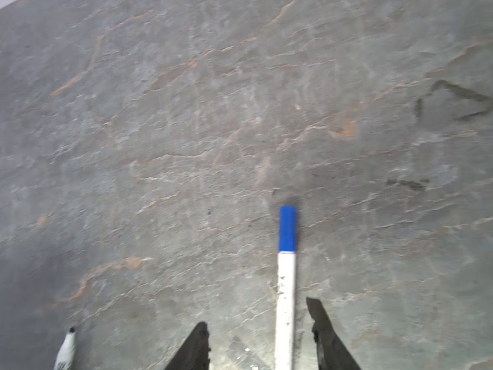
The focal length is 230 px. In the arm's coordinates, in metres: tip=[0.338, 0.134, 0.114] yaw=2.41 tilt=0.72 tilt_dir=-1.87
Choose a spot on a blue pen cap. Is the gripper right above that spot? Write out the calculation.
Blue pen cap: at (287, 222)
Going straight down, the gripper lands at: (302, 290)
Offset right in the image ≈ -0.009 m
Offset up in the image ≈ 0.050 m
Image right, in the arm's axes = (cos(yaw), sin(yaw)) = (cos(2.41), sin(2.41)) = (-0.744, 0.668)
Image up, in the arm's axes = (-sin(yaw), cos(yaw)) = (-0.668, -0.744)
Move = offset right * image right + offset up * image up = -0.009 * (-0.744, 0.668) + 0.050 * (-0.668, -0.744) = (-0.027, -0.043) m
New position = tip + move = (0.338, 0.134) + (-0.027, -0.043) = (0.311, 0.091) m
Distance to move = sqrt((-0.027)^2 + (-0.043)^2) = 0.051 m
Lined up (within 0.02 m)? 0.051 >= 0.02, so no
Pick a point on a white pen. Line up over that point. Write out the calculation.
White pen: at (66, 352)
Going straight down, the gripper lands at: (302, 290)
Offset right in the image ≈ -0.250 m
Offset up in the image ≈ -0.070 m
Image right, in the arm's axes = (cos(yaw), sin(yaw)) = (cos(2.41), sin(2.41)) = (-0.744, 0.668)
Image up, in the arm's axes = (-sin(yaw), cos(yaw)) = (-0.668, -0.744)
Move = offset right * image right + offset up * image up = -0.250 * (-0.744, 0.668) + (-0.070) * (-0.668, -0.744) = (0.233, -0.115) m
New position = tip + move = (0.338, 0.134) + (0.233, -0.115) = (0.571, 0.019) m
Distance to move = sqrt(0.233^2 + (-0.115)^2) = 0.260 m
Already lined up (within 0.02 m)? 0.260 >= 0.02, so no
